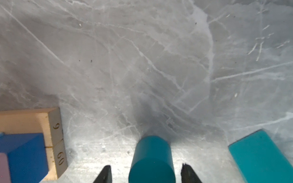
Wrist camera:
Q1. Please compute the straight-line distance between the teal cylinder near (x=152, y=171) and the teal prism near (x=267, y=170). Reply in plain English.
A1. The teal prism near (x=267, y=170) lies at a distance from the teal cylinder near (x=152, y=171) of about 79 mm.

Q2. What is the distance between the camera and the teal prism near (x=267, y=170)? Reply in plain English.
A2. Measured from the camera, the teal prism near (x=267, y=170) is 110 mm away.

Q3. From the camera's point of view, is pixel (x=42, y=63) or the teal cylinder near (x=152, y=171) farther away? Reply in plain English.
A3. In terms of distance to the camera, between the teal cylinder near (x=152, y=171) and pixel (x=42, y=63) the larger belongs to pixel (x=42, y=63).

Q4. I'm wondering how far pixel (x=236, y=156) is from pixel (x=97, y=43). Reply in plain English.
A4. A string stretched from pixel (x=97, y=43) to pixel (x=236, y=156) would measure 132 mm.

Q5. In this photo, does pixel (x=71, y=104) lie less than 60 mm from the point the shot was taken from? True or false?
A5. False.

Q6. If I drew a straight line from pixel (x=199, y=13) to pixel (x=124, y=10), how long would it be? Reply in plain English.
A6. Between pixel (x=199, y=13) and pixel (x=124, y=10), the distance is 55 mm.

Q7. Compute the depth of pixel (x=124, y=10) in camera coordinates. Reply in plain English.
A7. In this image, the depth of pixel (x=124, y=10) is roughly 116 mm.

